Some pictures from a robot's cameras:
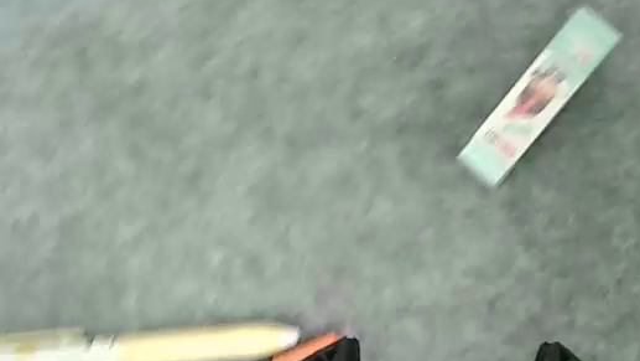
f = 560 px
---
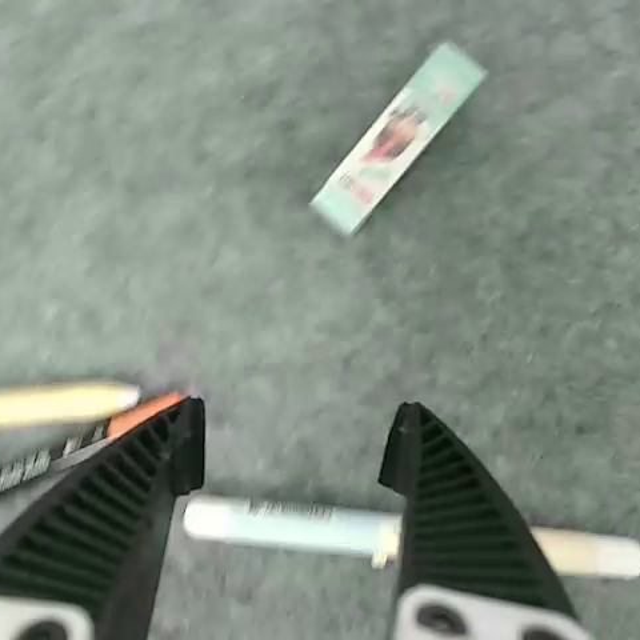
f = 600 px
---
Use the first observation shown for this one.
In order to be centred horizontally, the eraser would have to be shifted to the left.
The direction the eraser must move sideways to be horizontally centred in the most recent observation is left.
